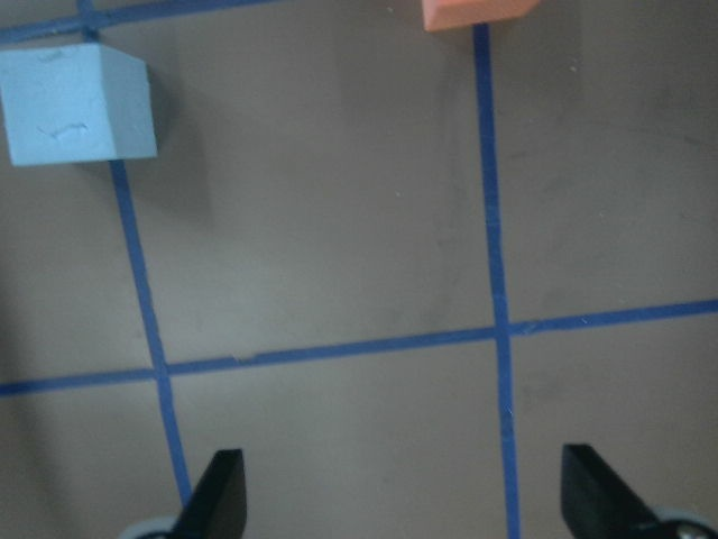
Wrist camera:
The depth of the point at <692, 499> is 38.9cm.
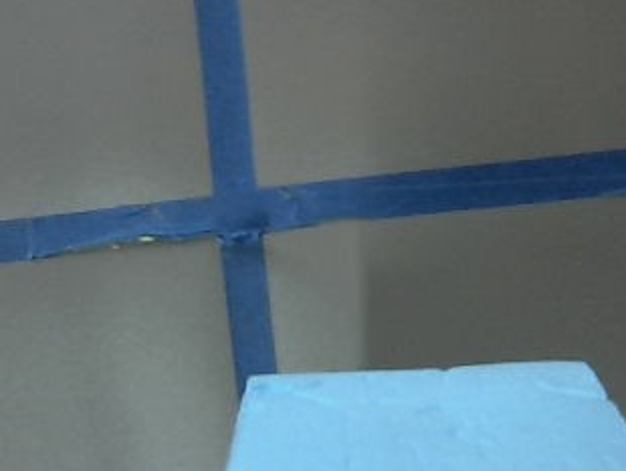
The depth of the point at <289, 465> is 13.2cm.
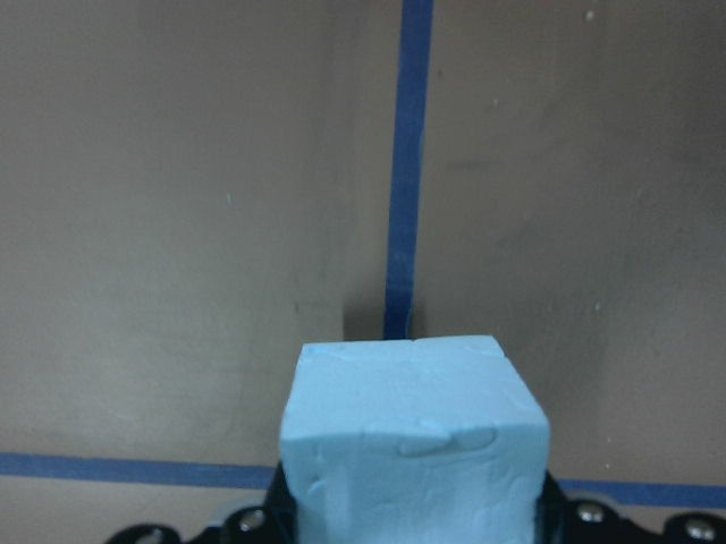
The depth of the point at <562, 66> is 17.2cm.
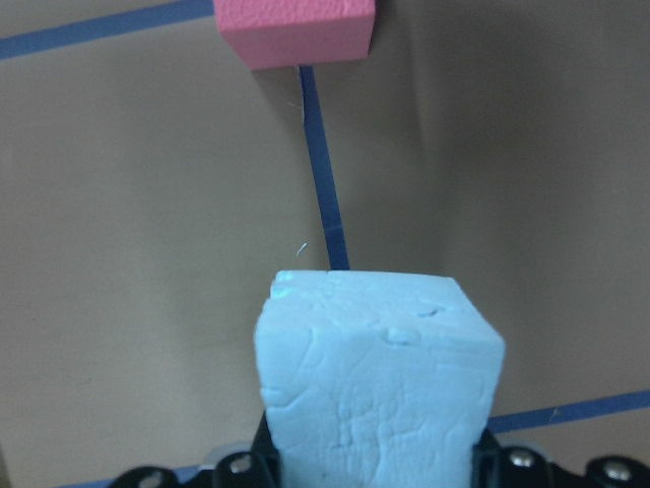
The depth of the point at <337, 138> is 23.7cm.
